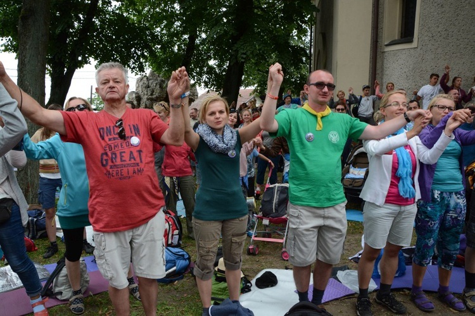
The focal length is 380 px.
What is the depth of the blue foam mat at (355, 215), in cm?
704.3
